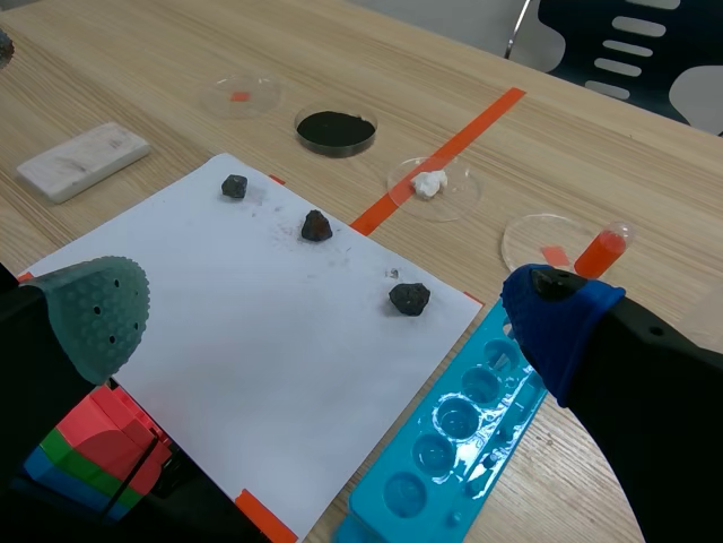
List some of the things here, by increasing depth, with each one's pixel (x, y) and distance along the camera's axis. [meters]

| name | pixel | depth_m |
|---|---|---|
| blue test tube rack | [435, 476] | 0.199 |
| orange tape strip | [246, 502] | 0.252 |
| white paper sheet | [277, 360] | 0.308 |
| dark rock | [410, 299] | 0.328 |
| dark rock | [315, 227] | 0.369 |
| orange tape strip | [555, 256] | 0.379 |
| clear petri dish | [528, 239] | 0.391 |
| dark rock | [234, 187] | 0.394 |
| orange tape strip | [385, 206] | 0.410 |
| white crumpled lump | [426, 184] | 0.413 |
| clear petri dish | [463, 192] | 0.427 |
| black powder | [332, 134] | 0.471 |
| orange tape strip | [236, 96] | 0.514 |
| clear petri dish | [244, 95] | 0.517 |
| black chair | [597, 49] | 1.074 |

